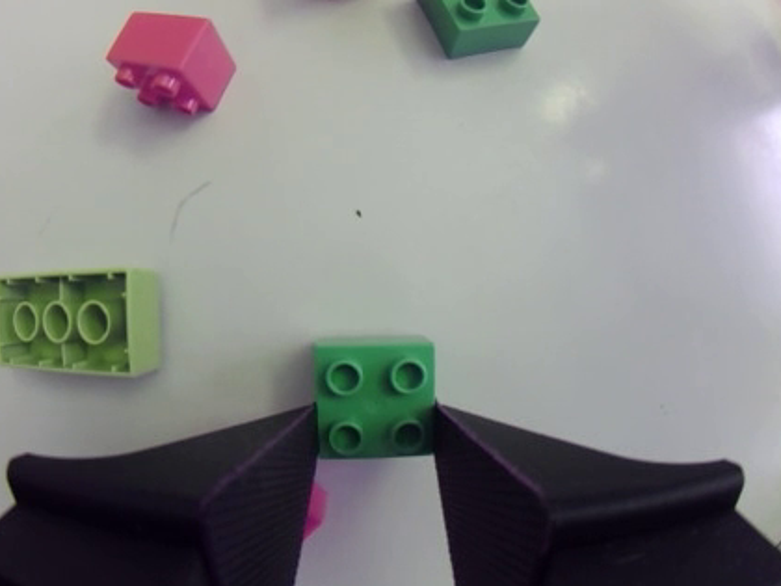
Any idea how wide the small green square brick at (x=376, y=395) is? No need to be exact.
31 millimeters

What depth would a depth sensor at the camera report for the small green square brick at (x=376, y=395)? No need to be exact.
107 millimeters

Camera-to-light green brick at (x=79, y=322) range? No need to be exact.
105 millimeters

